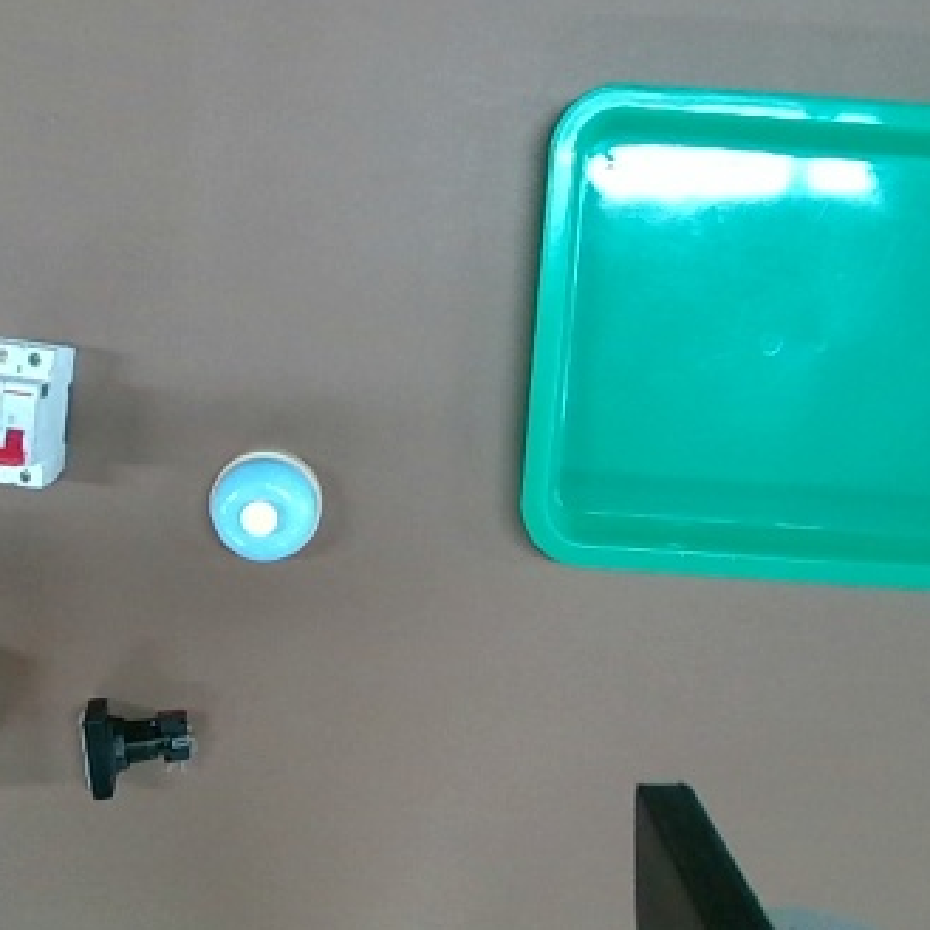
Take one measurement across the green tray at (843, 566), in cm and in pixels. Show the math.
True size ≈ 26.5 cm
Opposite edges: (829, 584), (861, 102)
Apparent size = √((861 − 829)² + (584 − 102)²) = 483 px
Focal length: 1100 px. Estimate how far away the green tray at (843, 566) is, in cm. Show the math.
Distance = focal length × true size / apparent size = 1100 × 26.5 / 483 = 60.4 cm
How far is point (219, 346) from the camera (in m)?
0.63
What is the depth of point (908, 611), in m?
0.65
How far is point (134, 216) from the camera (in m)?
0.62
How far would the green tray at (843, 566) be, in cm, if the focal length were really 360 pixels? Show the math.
Distance = focal length × true size / apparent size = 360 × 26.5 / 483 = 19.8 cm
